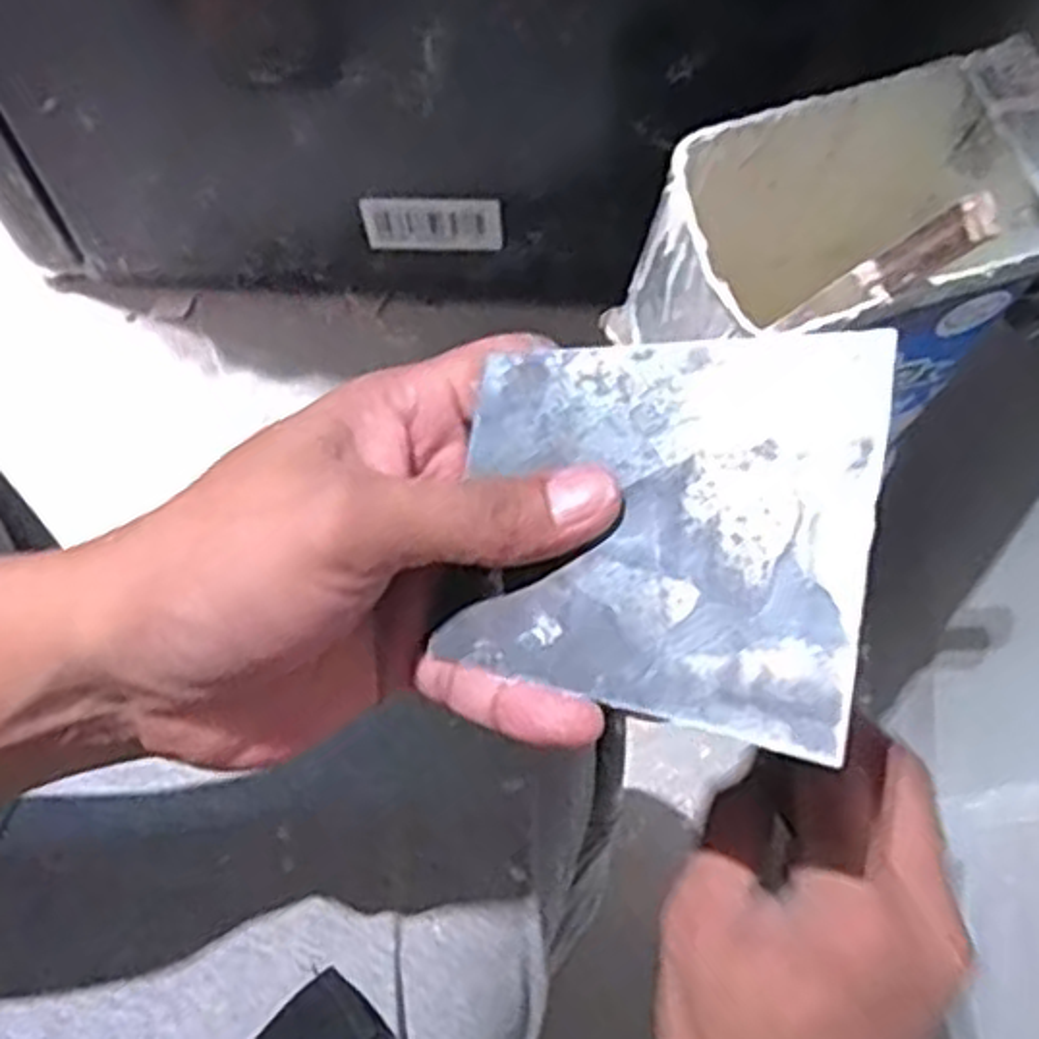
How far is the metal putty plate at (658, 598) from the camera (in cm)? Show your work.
Edges: (432, 633), (861, 633)
True span ~ 10.1 cm
Apparent span = 861 - 432 = 429 px
Focal length ~ 1080 px
Depth = focal length * true span / apparent span = 1080 * 10.1 / 429 = 25.4 cm
